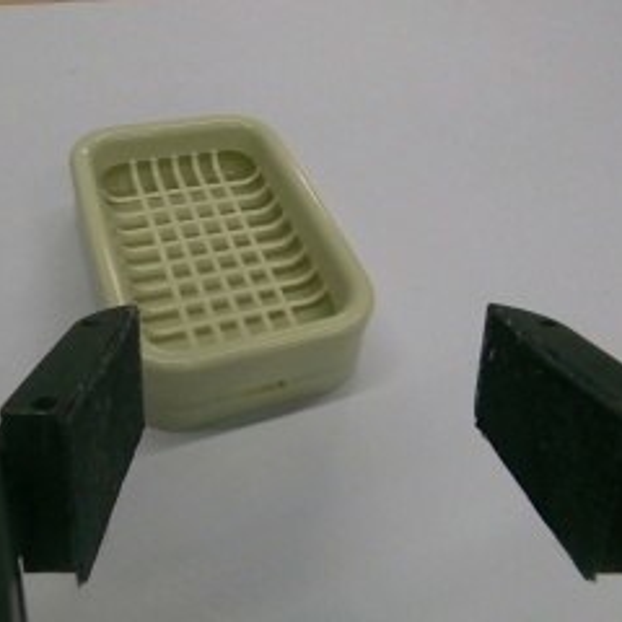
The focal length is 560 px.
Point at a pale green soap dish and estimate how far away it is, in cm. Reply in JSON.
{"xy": [218, 244], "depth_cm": 21.4}
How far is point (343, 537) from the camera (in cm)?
16.2
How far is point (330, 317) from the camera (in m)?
0.191
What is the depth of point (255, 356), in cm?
16.5
